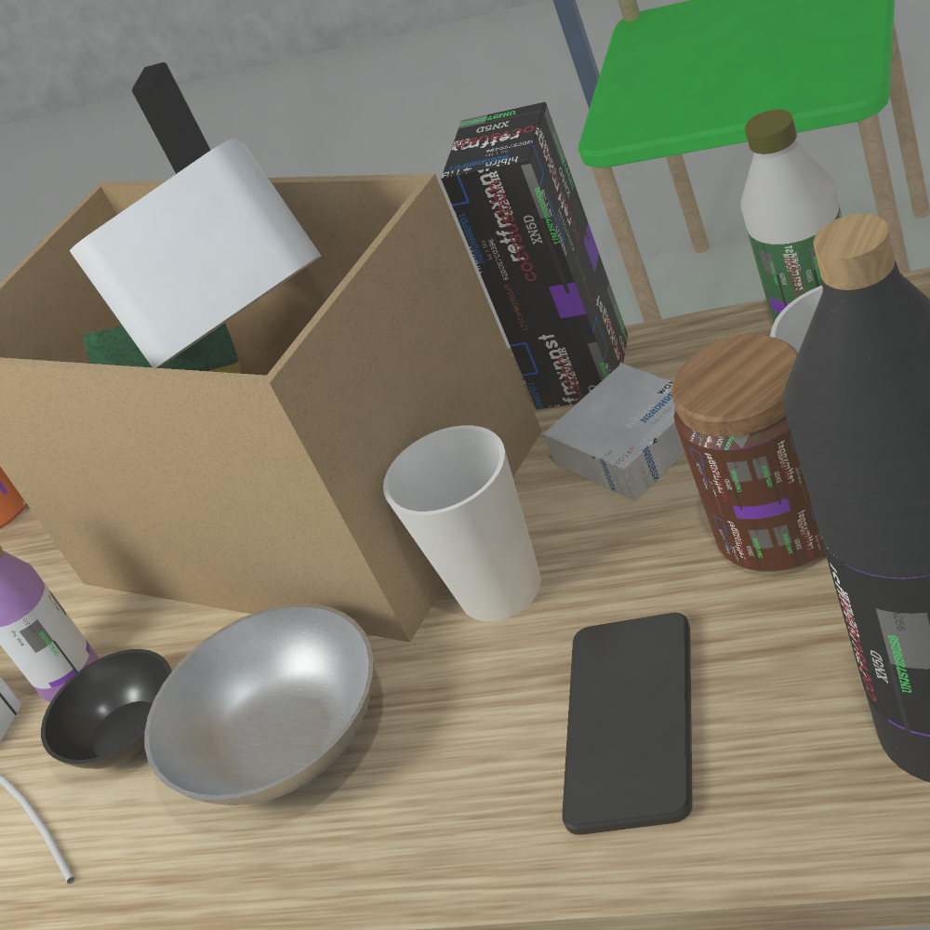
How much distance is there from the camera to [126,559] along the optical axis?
1.118 m

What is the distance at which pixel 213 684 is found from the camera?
101.5 centimetres

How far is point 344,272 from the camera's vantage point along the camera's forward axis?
1.096 meters

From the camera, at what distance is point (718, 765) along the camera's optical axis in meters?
0.860

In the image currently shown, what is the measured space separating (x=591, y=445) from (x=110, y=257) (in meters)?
0.331

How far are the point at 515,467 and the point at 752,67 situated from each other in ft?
4.492

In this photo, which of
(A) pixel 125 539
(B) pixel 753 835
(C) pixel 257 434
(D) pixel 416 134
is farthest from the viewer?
(D) pixel 416 134

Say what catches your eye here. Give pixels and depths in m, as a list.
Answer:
- bowl (261, 705): 1.012 m
- bottle (872, 469): 0.667 m

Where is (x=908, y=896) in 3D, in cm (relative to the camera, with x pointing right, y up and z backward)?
(21.4, -20.8, -76.7)

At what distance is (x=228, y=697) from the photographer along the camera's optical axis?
3.331ft

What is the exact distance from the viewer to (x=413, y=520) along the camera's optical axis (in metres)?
0.940

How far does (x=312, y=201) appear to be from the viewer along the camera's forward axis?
1.058 m

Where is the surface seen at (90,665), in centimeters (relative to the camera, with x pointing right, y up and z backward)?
(-25.0, -13.4, -105.8)

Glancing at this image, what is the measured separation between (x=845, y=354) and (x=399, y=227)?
38.5cm

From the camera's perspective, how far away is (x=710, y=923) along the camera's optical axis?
80.6 cm

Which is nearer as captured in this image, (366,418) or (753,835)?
(753,835)

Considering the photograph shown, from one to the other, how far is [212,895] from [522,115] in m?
0.531

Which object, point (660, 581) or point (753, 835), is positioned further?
point (660, 581)
